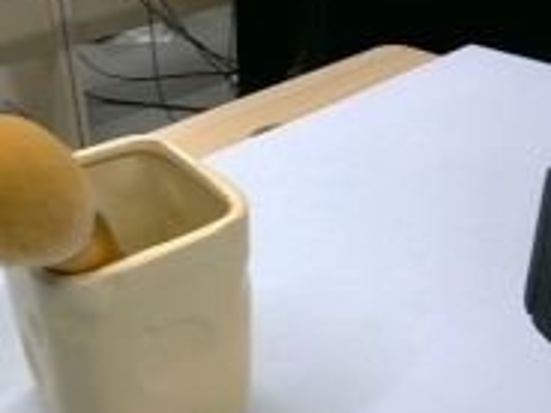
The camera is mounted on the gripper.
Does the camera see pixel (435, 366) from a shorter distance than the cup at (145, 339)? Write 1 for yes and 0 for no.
0
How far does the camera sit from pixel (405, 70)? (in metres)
0.672 metres
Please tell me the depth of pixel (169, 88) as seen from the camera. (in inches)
83.7 inches
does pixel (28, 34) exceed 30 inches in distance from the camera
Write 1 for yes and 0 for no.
1
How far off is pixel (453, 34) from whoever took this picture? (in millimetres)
1153 millimetres
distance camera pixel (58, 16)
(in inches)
63.7 inches
